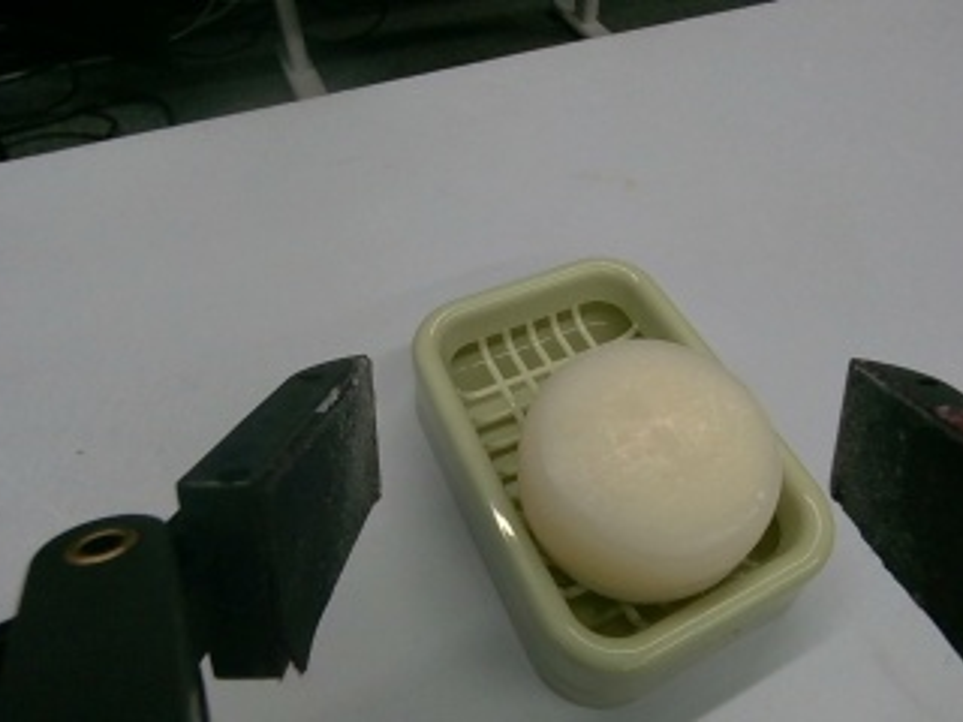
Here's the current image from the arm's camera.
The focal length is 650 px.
How wide is the round cream soap bar at pixel (651, 458), for grasping purposes?
A) 13.2 cm B) 6.4 cm C) 3.1 cm
Answer: B
